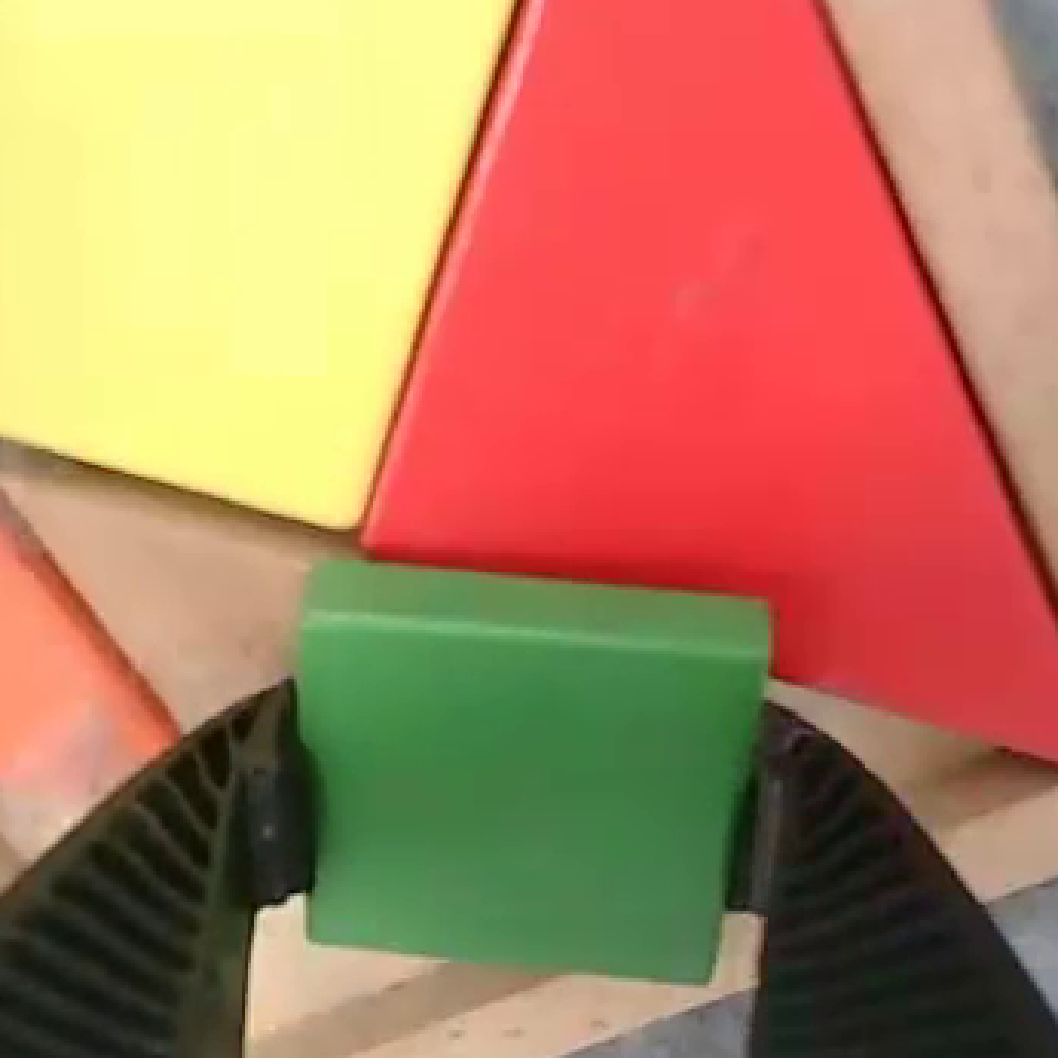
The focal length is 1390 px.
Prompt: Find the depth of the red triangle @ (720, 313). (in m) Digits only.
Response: 0.107

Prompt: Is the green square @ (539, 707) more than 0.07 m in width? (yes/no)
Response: no

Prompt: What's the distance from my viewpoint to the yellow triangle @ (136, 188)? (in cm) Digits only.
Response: 10.3

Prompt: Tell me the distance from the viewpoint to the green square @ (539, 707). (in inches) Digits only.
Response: 4.3

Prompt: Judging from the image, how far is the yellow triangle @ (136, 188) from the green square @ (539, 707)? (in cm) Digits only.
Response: 5.0

